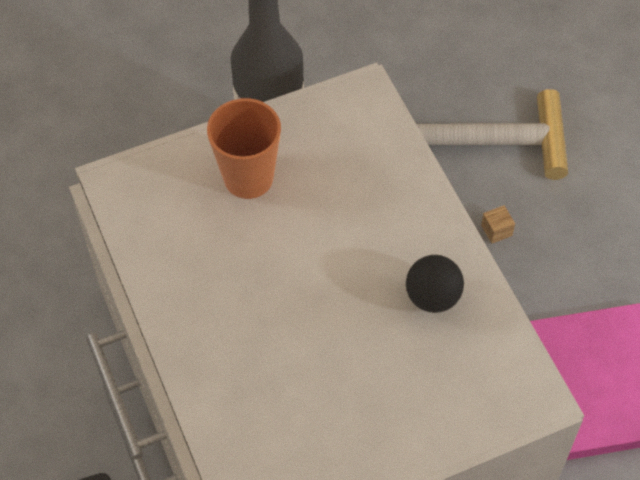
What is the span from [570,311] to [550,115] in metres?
0.244

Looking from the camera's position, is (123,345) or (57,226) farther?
(57,226)

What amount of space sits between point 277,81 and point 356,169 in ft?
0.516

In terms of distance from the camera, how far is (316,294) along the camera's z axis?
1208mm

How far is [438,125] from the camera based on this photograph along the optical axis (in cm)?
154.7

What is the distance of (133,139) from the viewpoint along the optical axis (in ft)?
5.151

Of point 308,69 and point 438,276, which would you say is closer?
point 438,276

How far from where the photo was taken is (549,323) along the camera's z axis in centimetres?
141.9

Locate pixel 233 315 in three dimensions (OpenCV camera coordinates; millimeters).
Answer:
(-78, 68, 1197)

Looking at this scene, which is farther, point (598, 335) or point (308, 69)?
point (308, 69)

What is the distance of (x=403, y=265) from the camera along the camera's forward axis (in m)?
1.222

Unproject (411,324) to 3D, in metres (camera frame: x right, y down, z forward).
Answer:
(0.082, 0.075, 1.191)

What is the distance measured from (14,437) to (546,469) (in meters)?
0.546

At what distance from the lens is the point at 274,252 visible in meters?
1.230

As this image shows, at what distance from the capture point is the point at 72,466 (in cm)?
136.3

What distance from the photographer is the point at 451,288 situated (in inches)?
45.69

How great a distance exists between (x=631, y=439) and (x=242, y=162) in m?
0.497
